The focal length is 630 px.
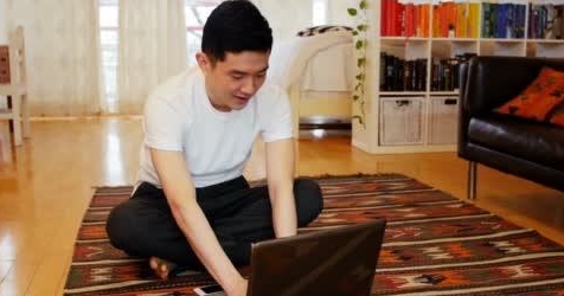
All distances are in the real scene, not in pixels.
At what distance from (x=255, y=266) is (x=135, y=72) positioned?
15.8ft

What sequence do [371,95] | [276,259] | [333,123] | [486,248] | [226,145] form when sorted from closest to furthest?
[276,259] → [226,145] → [486,248] → [371,95] → [333,123]

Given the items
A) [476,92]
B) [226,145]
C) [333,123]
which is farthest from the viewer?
[333,123]

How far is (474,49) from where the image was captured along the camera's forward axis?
393 cm

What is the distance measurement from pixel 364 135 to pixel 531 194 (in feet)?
4.68

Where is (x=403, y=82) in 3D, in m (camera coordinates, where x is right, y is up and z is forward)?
(0.74, 0.40, 3.83)

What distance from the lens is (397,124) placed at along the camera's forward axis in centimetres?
385

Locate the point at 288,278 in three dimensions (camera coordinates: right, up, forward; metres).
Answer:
(0.01, -0.25, 1.20)

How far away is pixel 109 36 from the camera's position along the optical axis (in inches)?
228

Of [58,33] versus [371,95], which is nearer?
[371,95]

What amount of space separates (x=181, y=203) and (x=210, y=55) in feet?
1.03

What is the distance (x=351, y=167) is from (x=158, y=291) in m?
1.90

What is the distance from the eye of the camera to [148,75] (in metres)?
5.71

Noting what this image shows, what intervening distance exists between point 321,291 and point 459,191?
5.29ft

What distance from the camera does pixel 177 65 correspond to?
5804 mm

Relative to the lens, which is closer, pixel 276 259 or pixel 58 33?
pixel 276 259

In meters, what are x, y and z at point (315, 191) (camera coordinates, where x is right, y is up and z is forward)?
(0.09, -0.12, 1.76)

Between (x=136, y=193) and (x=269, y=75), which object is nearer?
(x=136, y=193)

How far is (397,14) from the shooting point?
147 inches

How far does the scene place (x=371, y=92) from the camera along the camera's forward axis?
3.84 meters

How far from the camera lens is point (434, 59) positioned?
3899 mm

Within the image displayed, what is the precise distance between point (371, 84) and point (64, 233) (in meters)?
2.23

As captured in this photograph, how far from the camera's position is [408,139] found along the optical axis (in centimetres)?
388
